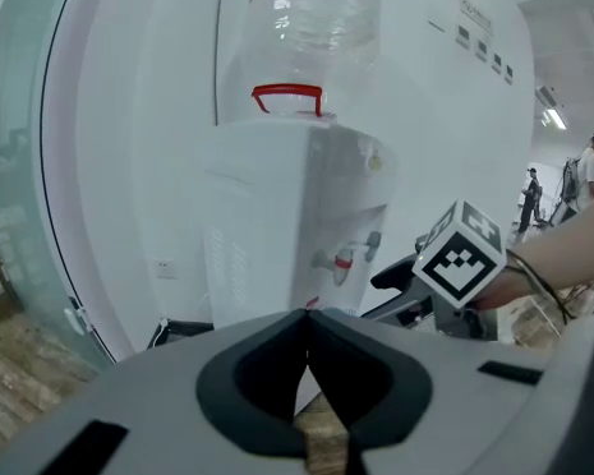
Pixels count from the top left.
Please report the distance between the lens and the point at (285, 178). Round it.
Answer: Estimated at 19cm.
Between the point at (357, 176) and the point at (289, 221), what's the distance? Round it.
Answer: It's about 11cm.
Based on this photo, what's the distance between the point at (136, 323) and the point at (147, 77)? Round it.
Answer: About 82cm.
